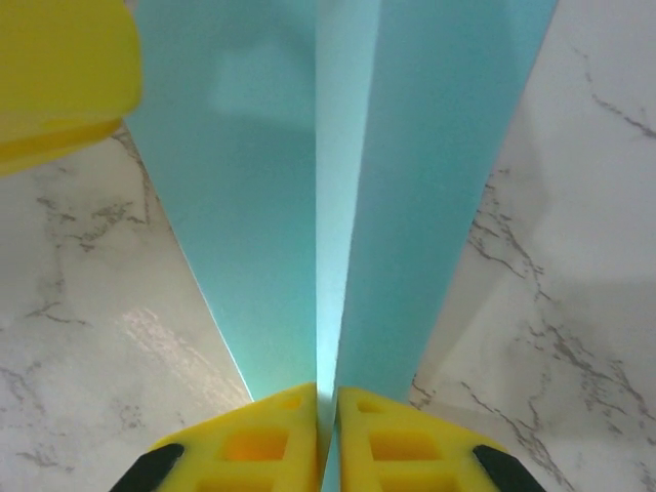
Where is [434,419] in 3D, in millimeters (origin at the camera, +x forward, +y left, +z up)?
(72, -19, -31)

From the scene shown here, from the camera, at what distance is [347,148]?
9.3 cm

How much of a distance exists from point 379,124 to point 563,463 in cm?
8.8

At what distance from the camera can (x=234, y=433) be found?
7.0cm

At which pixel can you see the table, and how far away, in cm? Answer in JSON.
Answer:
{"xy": [574, 257], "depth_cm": 9.0}

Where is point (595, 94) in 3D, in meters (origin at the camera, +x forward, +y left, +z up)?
(0.089, -0.060, 0.035)

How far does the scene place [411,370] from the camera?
9.5 cm

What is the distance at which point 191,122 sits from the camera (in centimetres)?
10.1

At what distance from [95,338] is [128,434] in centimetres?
2.7

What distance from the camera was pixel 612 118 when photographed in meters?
0.089

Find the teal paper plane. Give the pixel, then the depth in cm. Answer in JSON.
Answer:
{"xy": [257, 205], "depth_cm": 9.8}

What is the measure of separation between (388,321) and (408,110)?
0.048 metres

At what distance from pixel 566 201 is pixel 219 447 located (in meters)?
0.087

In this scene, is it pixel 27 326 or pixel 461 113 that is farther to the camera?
pixel 27 326

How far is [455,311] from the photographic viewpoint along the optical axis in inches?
3.71

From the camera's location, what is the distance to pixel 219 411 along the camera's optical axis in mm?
103

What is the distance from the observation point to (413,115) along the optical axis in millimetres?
91

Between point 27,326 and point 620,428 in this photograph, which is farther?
point 27,326
